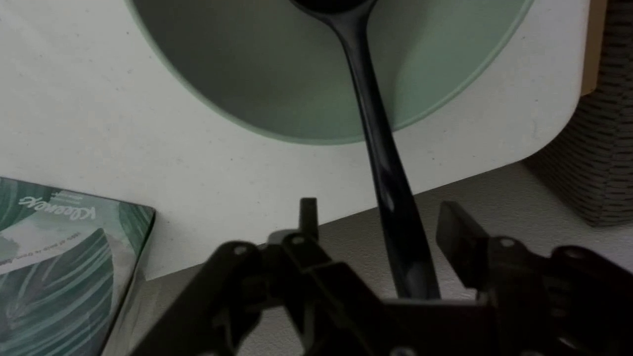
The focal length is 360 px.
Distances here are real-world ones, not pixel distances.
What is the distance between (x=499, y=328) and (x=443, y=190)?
0.466 meters

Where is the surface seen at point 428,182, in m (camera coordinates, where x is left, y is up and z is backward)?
(-0.084, -0.002, -0.276)

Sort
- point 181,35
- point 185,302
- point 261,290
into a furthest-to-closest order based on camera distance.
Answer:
1. point 181,35
2. point 261,290
3. point 185,302

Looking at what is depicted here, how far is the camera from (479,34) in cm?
15.0

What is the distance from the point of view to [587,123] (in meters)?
0.358

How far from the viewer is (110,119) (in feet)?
0.751

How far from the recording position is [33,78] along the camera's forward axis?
0.686ft

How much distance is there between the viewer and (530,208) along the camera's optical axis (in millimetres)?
476

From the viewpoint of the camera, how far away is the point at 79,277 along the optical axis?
0.213 meters

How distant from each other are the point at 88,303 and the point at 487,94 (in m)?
0.271

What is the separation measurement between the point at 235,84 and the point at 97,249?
155 mm

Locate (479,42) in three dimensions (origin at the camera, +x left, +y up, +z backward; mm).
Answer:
(-67, 57, -150)

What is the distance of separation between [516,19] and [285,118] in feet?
0.323

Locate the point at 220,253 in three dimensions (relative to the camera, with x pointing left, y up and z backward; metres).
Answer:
(0.030, -0.023, -0.113)

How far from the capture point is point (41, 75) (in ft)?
0.685

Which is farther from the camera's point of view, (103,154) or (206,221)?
(206,221)

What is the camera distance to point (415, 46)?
17.7cm

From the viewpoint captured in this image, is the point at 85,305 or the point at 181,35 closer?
the point at 181,35

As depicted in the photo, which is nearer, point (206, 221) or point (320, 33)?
point (320, 33)

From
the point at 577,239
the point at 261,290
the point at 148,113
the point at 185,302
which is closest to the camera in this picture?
the point at 185,302

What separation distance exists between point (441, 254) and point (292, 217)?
10.18 inches

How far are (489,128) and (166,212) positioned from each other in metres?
0.244

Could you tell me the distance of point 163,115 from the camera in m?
0.230
